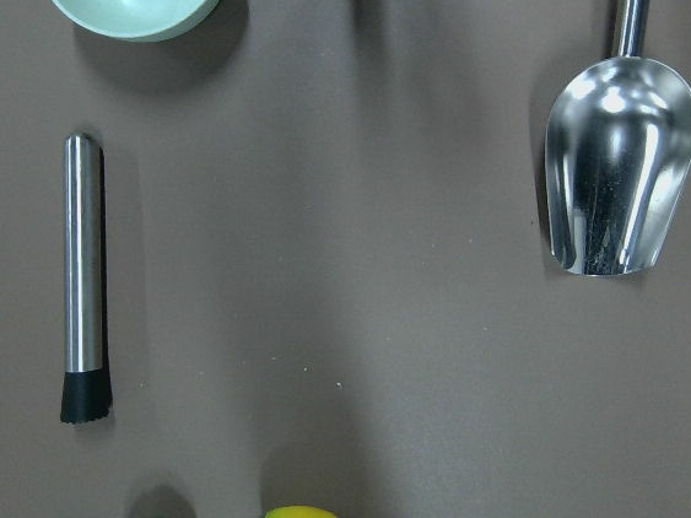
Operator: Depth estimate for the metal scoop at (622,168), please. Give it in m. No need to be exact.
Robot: 0.38 metres
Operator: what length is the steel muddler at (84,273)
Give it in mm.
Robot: 203 millimetres
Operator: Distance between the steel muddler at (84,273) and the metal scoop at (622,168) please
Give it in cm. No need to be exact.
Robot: 38 centimetres
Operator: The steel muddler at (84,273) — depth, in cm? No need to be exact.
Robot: 41 centimetres
